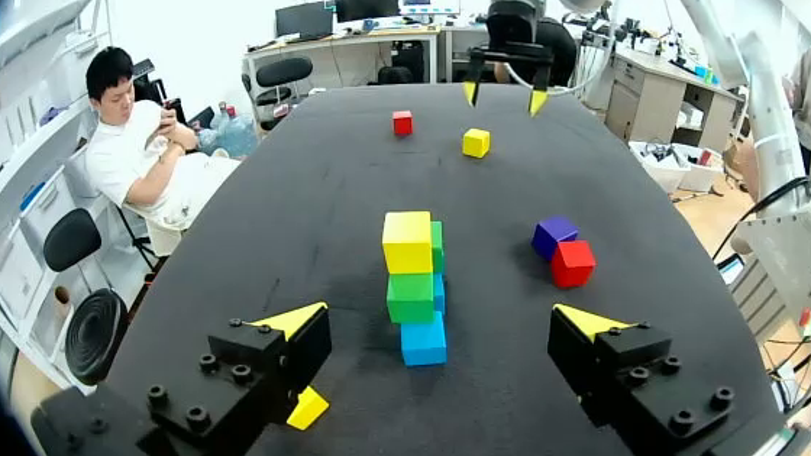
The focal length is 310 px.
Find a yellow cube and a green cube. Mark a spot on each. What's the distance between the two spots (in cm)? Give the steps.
Yellow cube: pixel (406, 230), depth ~ 19.4 cm
Green cube: pixel (410, 296), depth ~ 18.8 cm
Offset in the image plane ~ 4.2 cm
Depth offset = 19.4 - 18.8 = 0.6 cm
Distance = sqrt(offset in the image plane**2 + depth offset**2) = sqrt(4.2**2 + 0.6**2) = 4.2 cm
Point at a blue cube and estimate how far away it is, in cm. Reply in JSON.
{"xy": [422, 339], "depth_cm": 19.2}
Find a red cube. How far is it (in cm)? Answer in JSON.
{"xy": [574, 259], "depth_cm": 24.5}
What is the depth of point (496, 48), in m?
0.430
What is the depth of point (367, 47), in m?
2.466
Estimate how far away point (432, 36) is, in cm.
216.7
